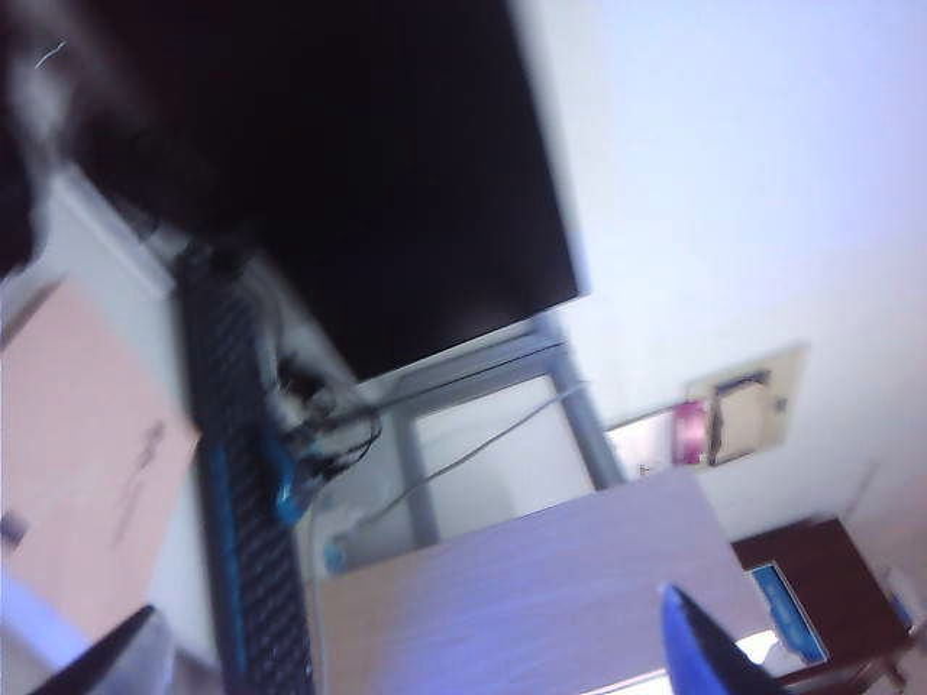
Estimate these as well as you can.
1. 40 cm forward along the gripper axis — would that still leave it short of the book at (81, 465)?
No.
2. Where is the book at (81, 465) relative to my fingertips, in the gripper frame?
0.225 m to the left, 0.169 m down, 0.240 m forward.
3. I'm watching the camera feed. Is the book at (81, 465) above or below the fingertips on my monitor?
Above.
